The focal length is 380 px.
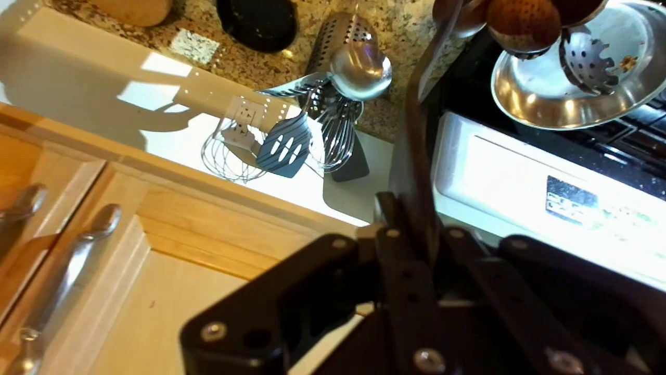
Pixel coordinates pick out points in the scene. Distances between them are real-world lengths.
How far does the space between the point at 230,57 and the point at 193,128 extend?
7.33 inches

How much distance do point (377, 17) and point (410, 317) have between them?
2.339 feet

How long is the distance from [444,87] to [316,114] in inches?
10.65

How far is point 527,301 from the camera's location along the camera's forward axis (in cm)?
8.6

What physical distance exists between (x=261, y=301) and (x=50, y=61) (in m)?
0.795

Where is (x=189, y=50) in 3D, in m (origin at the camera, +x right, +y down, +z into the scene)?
(-0.290, -0.274, 0.762)

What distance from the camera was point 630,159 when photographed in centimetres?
82.7

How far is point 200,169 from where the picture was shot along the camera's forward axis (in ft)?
2.211

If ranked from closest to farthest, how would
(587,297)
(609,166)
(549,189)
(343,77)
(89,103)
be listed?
1. (587,297)
2. (343,77)
3. (89,103)
4. (549,189)
5. (609,166)

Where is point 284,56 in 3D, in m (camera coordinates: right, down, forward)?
(-0.109, -0.282, 0.818)

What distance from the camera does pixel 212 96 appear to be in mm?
742

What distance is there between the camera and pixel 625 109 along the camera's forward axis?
676 millimetres

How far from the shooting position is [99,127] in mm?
649

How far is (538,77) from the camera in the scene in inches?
26.76

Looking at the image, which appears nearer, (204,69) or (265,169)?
(265,169)

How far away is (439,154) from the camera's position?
676mm

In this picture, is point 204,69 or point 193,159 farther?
point 204,69

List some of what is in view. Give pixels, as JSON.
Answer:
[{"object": "spatula", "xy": [419, 140]}]
